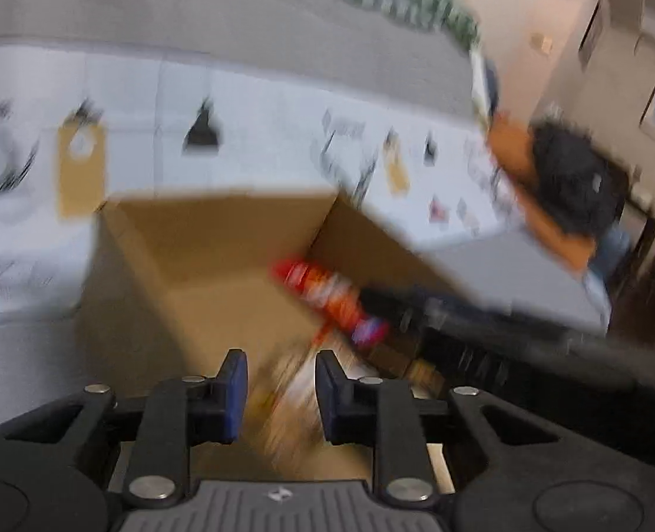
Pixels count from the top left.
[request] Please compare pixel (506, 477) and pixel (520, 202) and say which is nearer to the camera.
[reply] Pixel (506, 477) is nearer the lens.
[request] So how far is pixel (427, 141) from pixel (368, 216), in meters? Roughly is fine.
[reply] My estimate is 0.61 metres.
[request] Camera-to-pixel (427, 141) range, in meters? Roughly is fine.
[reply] It's roughly 1.00 metres from the lens.
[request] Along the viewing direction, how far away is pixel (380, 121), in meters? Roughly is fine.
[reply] Its depth is about 0.85 metres.
